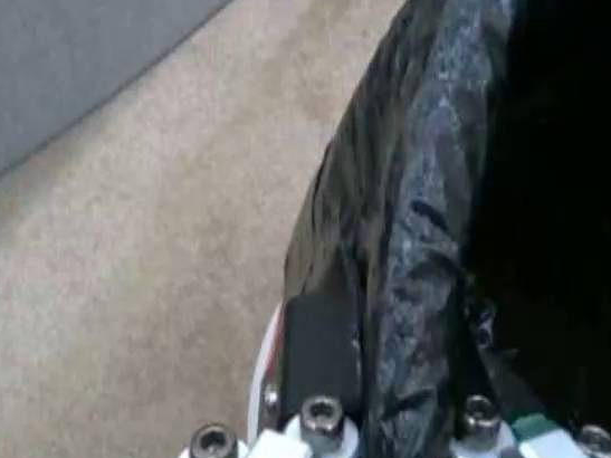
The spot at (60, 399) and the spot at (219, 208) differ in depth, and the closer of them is the spot at (60, 399).
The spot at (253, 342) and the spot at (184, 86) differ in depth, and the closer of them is the spot at (253, 342).
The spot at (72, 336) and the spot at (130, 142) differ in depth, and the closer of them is the spot at (72, 336).
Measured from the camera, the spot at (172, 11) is 24.6 in away.
